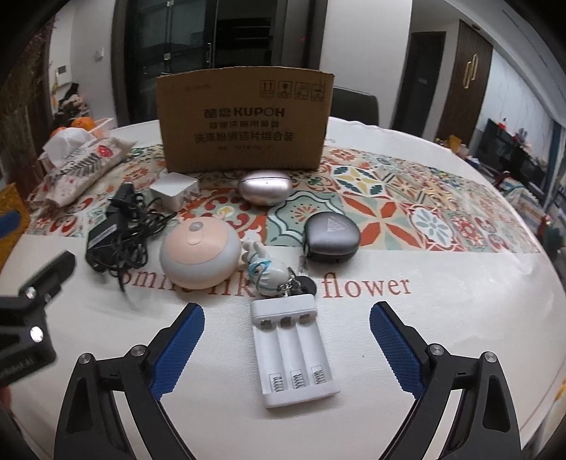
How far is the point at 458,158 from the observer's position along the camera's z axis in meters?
0.588

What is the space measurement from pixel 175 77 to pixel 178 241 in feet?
0.665

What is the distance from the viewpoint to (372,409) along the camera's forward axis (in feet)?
0.349

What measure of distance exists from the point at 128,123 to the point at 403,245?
79.44 inches

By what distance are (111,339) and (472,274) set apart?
379 mm

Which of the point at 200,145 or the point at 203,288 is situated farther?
the point at 200,145

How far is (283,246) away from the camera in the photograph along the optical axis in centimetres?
20.4

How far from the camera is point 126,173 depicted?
29.3cm

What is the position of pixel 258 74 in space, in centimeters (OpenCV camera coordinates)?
(-3.3, -19.7, 19.6)

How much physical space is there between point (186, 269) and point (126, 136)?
1.997ft

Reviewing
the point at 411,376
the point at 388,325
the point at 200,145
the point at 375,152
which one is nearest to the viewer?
the point at 411,376

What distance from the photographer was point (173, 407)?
97 millimetres

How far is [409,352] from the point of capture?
67 mm

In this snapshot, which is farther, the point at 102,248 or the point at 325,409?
the point at 102,248

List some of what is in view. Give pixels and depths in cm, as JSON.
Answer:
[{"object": "white charger", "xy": [294, 350], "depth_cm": 13.0}, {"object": "box", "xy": [244, 120], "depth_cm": 23.9}]

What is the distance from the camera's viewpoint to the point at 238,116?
0.234 metres

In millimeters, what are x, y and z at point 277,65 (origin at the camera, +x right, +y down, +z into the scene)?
(-64, -1310, 1206)

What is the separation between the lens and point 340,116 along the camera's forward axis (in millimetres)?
738
